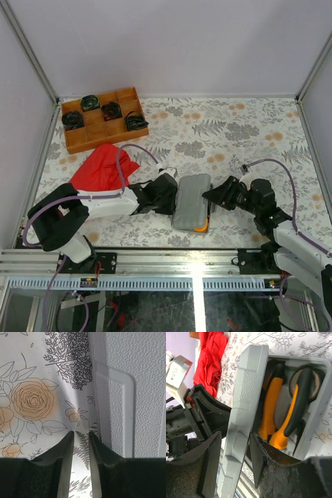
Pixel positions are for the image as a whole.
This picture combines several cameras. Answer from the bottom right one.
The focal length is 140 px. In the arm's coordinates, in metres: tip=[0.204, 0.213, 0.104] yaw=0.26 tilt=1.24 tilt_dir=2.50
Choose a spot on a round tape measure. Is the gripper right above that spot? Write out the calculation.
Round tape measure: at (318, 383)
Spot straight below the gripper: (235, 433)
Gap right in the picture ≈ 0.042 m
Gap up in the picture ≈ 0.054 m
Picture right, in the arm's axes = (cos(yaw), sin(yaw)) = (cos(0.26), sin(0.26)) = (0.966, 0.257)
Picture up, in the arm's axes = (-sin(yaw), cos(yaw)) = (-0.257, 0.966)
Move = gap right × picture right + gap up × picture up = 0.042 × (0.966, 0.257) + 0.054 × (-0.257, 0.966) = (0.027, 0.063) m
New position = tip + move = (0.204, 0.213) + (0.027, 0.063) = (0.231, 0.276) m
Distance to move = √(0.027² + 0.063²) = 0.069 m
Lined up (within 0.02 m)? 0.069 ≥ 0.02, so no
